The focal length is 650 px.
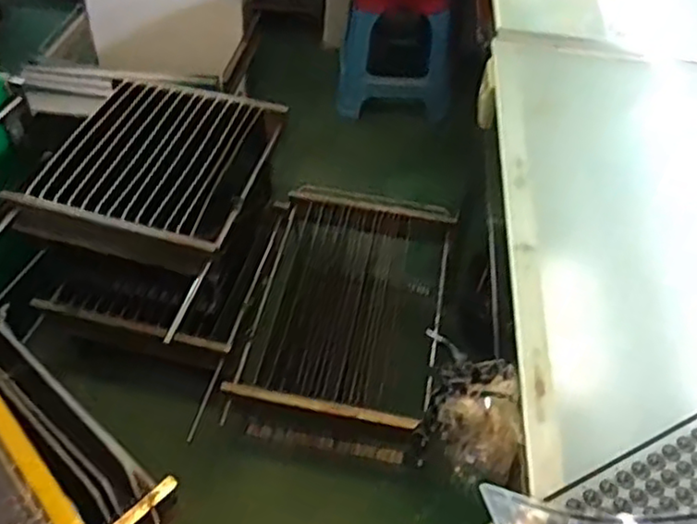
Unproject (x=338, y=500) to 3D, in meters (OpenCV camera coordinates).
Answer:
(-0.022, 0.528, 1.452)

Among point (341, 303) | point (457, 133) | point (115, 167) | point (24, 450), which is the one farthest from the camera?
point (457, 133)

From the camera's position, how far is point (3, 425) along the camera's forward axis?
0.782 m

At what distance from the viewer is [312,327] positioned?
54.62 inches

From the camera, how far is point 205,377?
139.9 centimetres

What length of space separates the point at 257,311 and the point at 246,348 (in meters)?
0.113

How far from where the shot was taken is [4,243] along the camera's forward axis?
4.812 feet

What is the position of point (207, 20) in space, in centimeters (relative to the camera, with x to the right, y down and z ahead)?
(-46.4, -79.2, 215.4)

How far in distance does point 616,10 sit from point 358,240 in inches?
44.94

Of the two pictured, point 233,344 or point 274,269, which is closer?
point 233,344

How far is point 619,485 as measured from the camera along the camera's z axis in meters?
0.621

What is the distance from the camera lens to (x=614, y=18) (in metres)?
1.997

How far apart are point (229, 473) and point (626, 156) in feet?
3.367

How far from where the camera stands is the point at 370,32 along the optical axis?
2168 millimetres

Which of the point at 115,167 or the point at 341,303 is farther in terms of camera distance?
the point at 341,303

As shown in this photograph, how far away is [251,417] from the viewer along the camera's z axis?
145.8 cm

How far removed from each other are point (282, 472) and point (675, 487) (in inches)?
38.75

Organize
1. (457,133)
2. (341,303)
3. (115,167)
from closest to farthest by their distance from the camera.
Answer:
(115,167)
(341,303)
(457,133)

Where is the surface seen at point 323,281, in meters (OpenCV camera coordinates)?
(-0.057, 0.045, 1.474)

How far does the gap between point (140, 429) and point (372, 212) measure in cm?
73.9

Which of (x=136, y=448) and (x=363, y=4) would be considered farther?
(x=363, y=4)

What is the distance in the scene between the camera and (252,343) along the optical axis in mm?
1376

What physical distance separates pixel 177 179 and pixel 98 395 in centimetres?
50.4
